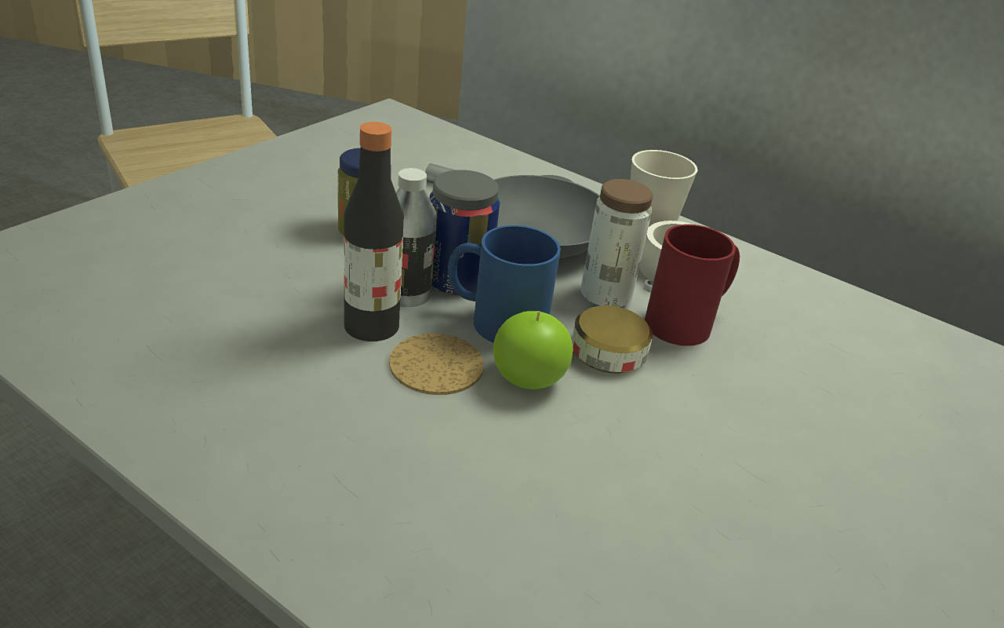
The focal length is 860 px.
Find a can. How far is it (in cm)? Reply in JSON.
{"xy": [611, 339], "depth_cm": 91.4}
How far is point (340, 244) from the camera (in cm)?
108.3
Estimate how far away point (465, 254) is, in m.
0.978
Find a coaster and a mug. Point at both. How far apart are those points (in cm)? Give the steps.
Coaster: at (436, 363), depth: about 90.0 cm
Mug: at (690, 283), depth: about 93.3 cm
Gap across the image: about 28.5 cm
Depth gap = 93.3 - 90.0 = 3.3 cm
Total distance = sqrt(gap across the image^2 + depth gap^2) = sqrt(28.5^2 + 3.3^2) = 28.7 cm
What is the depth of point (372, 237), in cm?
85.3
